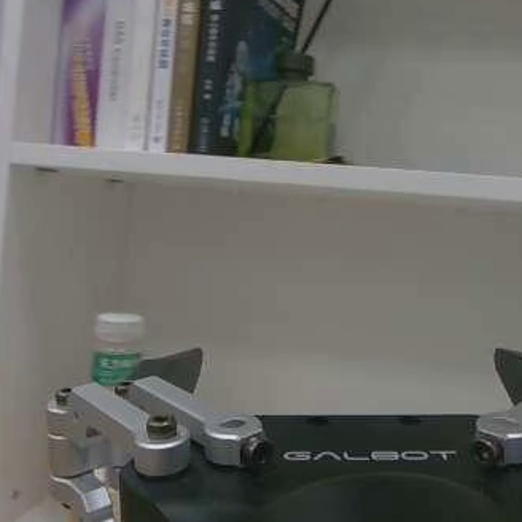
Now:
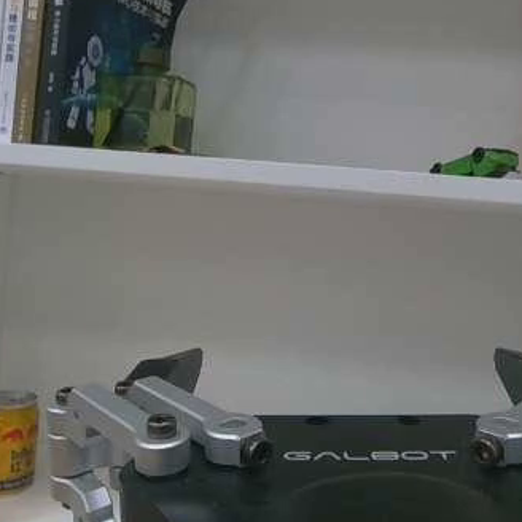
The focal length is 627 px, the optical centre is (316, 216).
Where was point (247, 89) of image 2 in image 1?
[375, 95]
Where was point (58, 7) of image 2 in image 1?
[215, 11]
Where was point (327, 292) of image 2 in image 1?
[460, 303]
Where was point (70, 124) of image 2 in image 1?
[223, 133]
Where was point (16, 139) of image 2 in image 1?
[171, 148]
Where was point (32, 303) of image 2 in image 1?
[149, 314]
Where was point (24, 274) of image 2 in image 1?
[141, 285]
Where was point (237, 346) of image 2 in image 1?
[366, 359]
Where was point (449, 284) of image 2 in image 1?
out of view
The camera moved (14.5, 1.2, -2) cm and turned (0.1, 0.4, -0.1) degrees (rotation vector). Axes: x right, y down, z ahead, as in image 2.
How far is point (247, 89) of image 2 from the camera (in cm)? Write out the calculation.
Match in image 1: (375, 95)
Lens distortion: small
Without the rotation = (375, 95) rotated by (-0.1, -0.4, 0.1) degrees = (371, 96)
Disparity in x = 371 - 247 = 124 px
Pixels from centre = 371 - 316 = 55 px
Depth = (focal length × move right - pixels from centre × move ahead) / disparity = (627 × 14.5 - 55 × (-2)) / 124 = (9091.5 - (-110)) / 124 = 9201.5 / 124 = 74.2 cm
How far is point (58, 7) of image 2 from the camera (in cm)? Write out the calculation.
Match in image 1: (215, 11)
Lens distortion: small
Without the rotation = (215, 11) rotated by (-0.1, -0.4, 0.1) degrees = (211, 12)
Disparity in x = 211 - 58 = 153 px
Pixels from centre = 211 - 316 = -105 px
Depth = (focal length × move right - pixels from centre × move ahead) / disparity = (627 × 14.5 - (-105) × (-2)) / 153 = (9091.5 - 210) / 153 = 8881.5 / 153 = 58.0 cm
